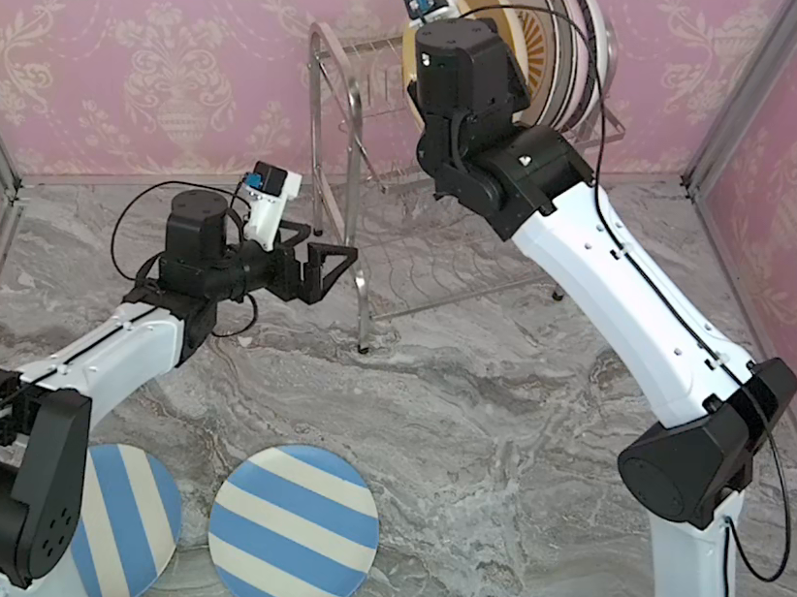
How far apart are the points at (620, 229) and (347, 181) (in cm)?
38.4
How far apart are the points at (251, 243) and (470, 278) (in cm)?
43.3
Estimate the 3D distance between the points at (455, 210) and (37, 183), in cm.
72.6
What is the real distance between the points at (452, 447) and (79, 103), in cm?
77.4
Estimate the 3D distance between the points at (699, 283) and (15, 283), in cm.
104.7
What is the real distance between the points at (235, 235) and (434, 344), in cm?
36.7
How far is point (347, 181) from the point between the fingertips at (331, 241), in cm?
7.7
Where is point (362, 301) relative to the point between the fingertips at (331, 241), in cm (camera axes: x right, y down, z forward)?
4.2, 7.8, 6.5
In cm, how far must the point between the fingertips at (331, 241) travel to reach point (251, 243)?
11.6
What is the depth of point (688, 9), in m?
1.020
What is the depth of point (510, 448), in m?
0.931
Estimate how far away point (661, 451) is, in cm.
51.5
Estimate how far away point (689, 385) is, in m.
0.488
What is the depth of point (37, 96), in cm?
114.7
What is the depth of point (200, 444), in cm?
93.9
